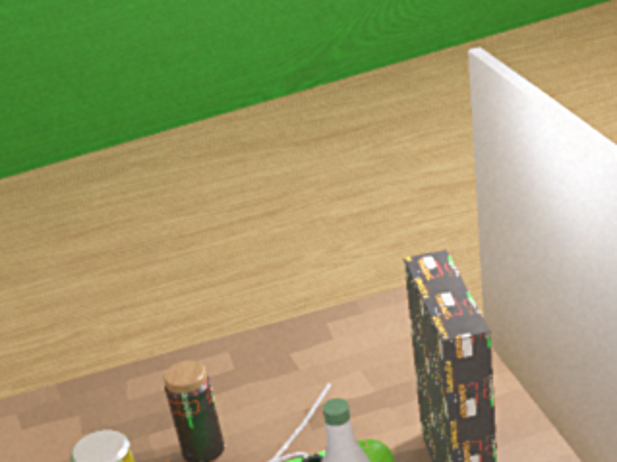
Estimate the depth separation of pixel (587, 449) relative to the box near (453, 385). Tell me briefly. Relative to the box near (453, 385), pixel (587, 449) is further back by 0.39 m.
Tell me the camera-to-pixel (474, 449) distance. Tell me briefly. The camera sees pixel (474, 449) at a depth of 1.23 m.
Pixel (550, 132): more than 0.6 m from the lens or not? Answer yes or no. Yes.
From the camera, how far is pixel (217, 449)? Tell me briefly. The estimated depth of pixel (217, 449) from the camera is 1.46 m.
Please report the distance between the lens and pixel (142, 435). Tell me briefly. Pixel (142, 435) has a depth from the camera of 1.54 m.
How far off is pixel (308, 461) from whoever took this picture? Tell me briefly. Relative to the camera, pixel (308, 461) sits at a depth of 1.41 m.
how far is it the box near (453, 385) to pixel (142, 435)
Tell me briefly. The vector from the box near (453, 385) to pixel (142, 435) has a length of 0.56 m.
